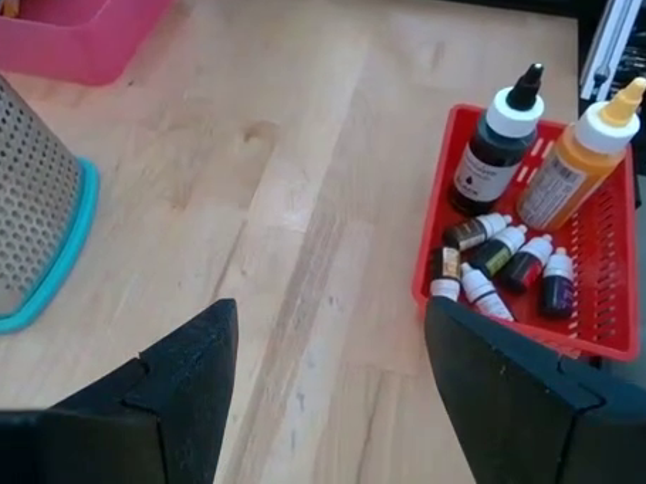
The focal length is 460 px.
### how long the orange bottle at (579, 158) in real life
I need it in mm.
107

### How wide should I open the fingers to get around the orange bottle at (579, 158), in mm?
35

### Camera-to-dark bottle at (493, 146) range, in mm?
268

